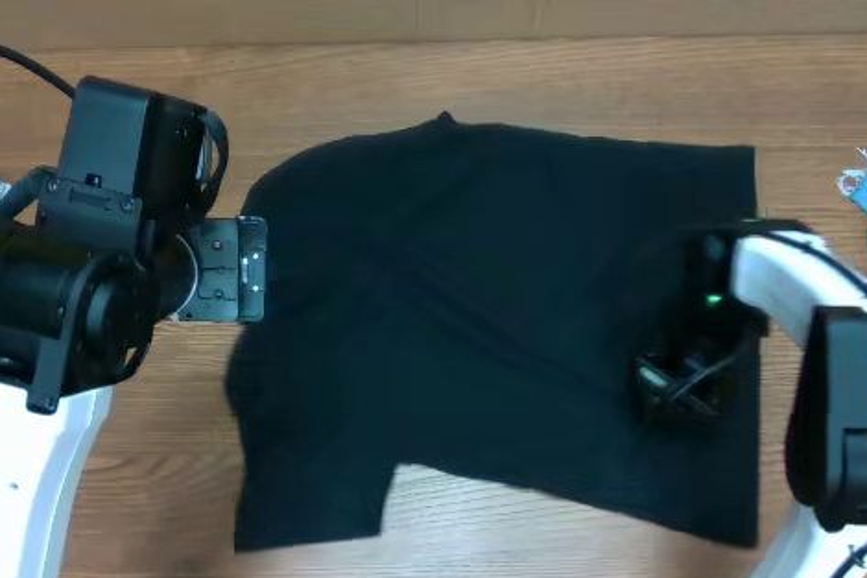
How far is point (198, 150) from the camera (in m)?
0.43
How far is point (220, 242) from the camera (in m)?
0.52
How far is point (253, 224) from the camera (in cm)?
54.7
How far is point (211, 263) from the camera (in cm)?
52.3
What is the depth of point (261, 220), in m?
0.55
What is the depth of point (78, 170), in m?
0.39
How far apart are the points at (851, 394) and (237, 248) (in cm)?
38.2
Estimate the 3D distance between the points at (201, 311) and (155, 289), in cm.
13.4
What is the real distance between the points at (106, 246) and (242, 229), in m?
0.20
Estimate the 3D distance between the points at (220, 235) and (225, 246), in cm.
0.8
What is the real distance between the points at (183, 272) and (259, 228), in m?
0.09
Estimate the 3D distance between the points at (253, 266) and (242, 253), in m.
0.01
